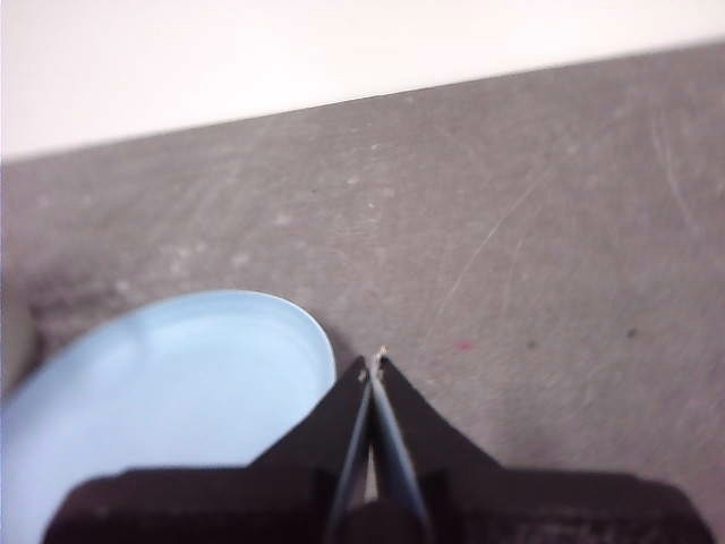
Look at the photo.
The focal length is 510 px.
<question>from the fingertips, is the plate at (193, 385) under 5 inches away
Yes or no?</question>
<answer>no</answer>
